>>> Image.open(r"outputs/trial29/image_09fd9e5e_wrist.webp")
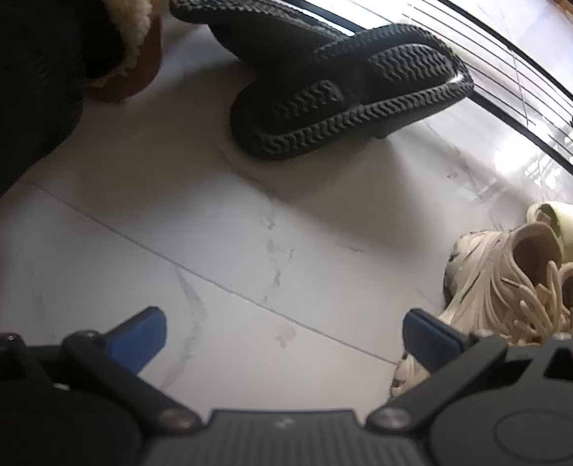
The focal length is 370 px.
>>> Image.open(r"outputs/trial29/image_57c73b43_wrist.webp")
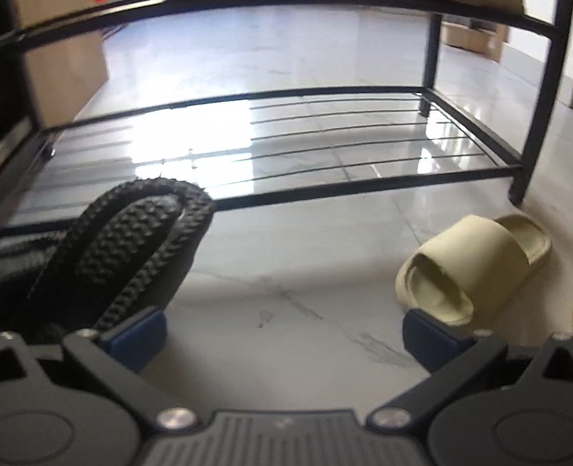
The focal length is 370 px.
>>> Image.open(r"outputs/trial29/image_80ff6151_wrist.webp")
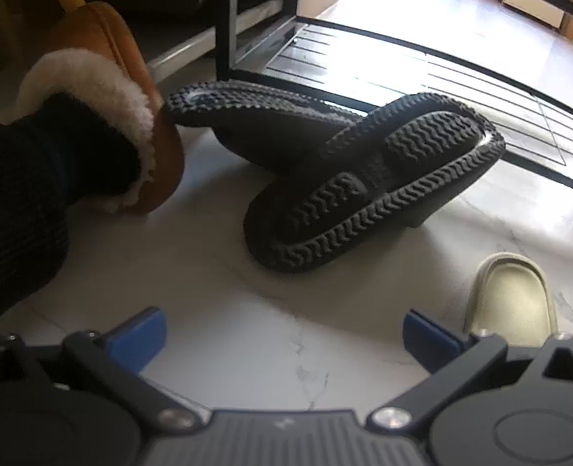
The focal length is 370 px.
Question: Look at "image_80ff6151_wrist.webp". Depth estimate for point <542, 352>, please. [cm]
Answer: 7.7 centimeters

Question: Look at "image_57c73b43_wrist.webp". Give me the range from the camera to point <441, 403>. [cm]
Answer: 6.5 centimeters

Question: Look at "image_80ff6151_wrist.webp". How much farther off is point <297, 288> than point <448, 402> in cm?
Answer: 23.5 centimeters

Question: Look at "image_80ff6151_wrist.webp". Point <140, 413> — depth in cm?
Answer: 6.1 centimeters

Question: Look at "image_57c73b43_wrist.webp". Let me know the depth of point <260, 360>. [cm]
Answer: 29.9 centimeters

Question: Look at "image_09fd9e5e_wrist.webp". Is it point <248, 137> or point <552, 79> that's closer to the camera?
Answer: point <248, 137>

